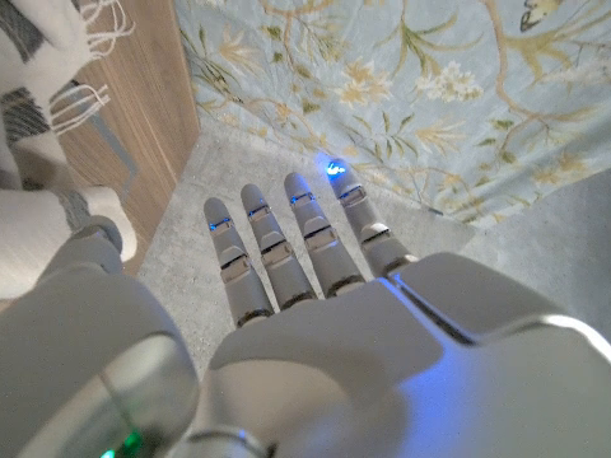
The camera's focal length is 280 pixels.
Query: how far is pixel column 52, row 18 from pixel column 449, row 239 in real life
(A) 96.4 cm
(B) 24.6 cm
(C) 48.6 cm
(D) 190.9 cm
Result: A
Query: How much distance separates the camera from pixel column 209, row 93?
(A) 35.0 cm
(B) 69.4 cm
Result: B
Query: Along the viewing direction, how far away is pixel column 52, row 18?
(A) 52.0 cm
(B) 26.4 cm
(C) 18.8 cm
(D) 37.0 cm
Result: B
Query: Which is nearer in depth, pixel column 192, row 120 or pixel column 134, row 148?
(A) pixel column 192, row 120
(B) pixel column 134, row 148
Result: B
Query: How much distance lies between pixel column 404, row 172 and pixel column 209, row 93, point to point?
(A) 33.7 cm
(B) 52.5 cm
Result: B
